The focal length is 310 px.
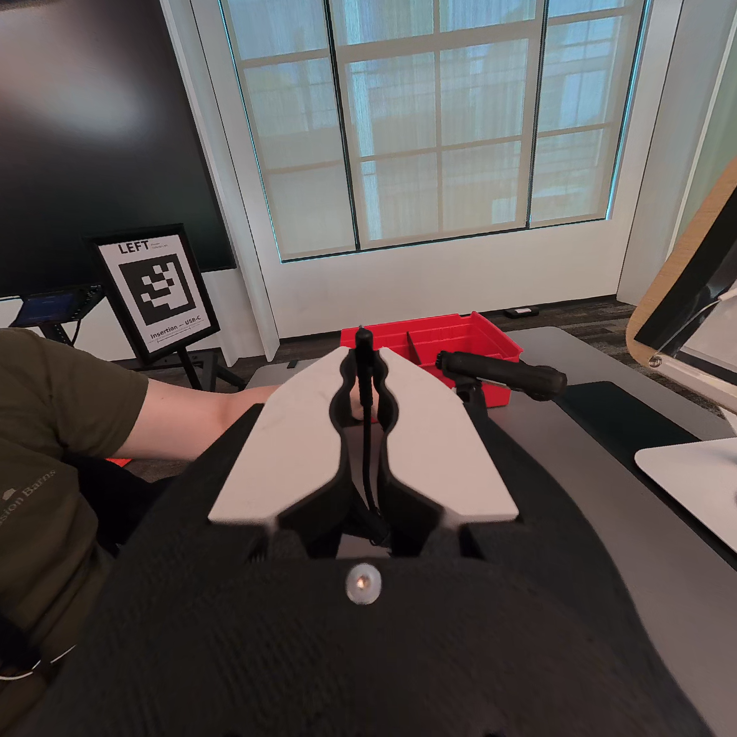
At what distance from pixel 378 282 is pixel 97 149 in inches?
80.55

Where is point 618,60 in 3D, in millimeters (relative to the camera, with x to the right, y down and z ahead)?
(1895, -2334, 2343)

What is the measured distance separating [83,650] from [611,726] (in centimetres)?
7.3

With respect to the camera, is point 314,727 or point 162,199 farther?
point 162,199

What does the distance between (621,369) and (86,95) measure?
183.7cm

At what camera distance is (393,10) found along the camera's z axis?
216.6 cm

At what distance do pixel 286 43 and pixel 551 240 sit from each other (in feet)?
8.544

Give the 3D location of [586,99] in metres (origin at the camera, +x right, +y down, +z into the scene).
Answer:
(1.717, -2.117, 2.438)

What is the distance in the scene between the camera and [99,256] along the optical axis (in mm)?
681

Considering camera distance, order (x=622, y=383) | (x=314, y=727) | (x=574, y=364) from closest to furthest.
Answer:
(x=314, y=727)
(x=622, y=383)
(x=574, y=364)

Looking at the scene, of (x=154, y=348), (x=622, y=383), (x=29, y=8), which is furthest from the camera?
(x=29, y=8)

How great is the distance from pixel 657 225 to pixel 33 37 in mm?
3847

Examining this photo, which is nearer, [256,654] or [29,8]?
[256,654]

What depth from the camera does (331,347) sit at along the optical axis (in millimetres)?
2853

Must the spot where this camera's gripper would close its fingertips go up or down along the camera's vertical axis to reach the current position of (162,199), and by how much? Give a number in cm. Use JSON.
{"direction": "up", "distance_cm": 67.2}

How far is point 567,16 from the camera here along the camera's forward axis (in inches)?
87.62

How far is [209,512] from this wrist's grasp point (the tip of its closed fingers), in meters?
0.094

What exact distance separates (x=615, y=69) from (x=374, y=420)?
11.659ft

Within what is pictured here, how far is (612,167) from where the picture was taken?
2646 mm

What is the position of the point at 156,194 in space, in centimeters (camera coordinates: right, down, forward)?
(-85.0, -69.5, 123.7)

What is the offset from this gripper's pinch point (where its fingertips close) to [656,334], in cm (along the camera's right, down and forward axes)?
(31.1, -3.0, 18.7)

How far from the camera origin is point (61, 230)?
4.205 ft

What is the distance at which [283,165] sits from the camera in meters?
2.519

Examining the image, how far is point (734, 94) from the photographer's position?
215.7 cm

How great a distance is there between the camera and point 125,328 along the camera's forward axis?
0.744 meters

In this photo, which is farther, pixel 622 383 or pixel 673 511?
pixel 622 383

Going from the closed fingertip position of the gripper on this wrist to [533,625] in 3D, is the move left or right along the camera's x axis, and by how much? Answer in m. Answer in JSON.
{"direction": "right", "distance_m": 0.026}
